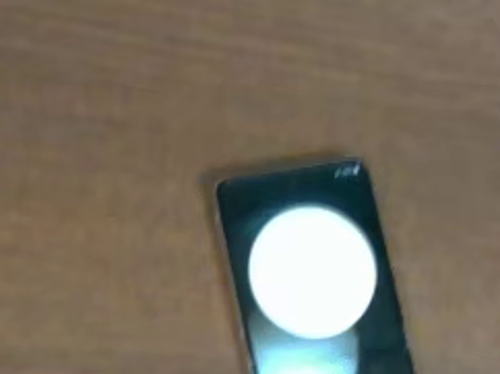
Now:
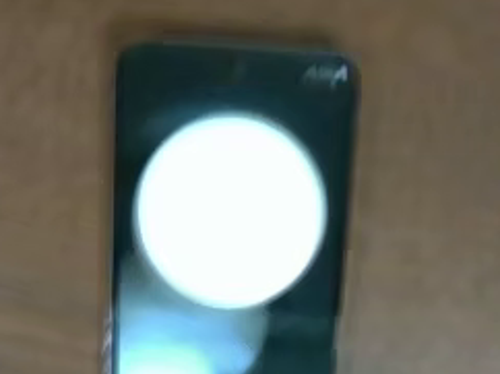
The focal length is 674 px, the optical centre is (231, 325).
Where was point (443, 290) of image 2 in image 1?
[465, 294]
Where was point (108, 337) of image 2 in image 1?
out of view
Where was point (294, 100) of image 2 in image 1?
[333, 190]
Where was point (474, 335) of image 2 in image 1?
[498, 320]
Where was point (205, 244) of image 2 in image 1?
[299, 298]
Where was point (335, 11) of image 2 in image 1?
[338, 137]
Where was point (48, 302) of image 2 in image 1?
[201, 364]
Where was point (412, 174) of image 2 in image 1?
[418, 223]
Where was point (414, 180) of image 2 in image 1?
[421, 227]
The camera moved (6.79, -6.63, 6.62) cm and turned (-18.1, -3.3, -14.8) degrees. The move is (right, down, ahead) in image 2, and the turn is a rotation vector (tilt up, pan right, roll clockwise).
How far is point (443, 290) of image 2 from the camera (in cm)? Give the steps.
Match in image 1: (465, 294)
Lens distortion: small
Without the rotation = (465, 294) rotated by (18.1, 3.3, 14.8) degrees = (552, 142)
Disparity in y = 142 - 290 = -148 px
Pixels from centre = 142 - 325 = -183 px
Depth = (focal length * move down - pixels from centre * move ahead) / disparity = (674 * (-6.63) - (-183) * 6.62) / (-148) = (-4468.62 - (-1211.46)) / (-148) = -3257.16 / (-148) = 22.0 cm
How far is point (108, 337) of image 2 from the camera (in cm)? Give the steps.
Match in image 1: out of view, so can't triangulate
Depth ≈ 21.2 cm
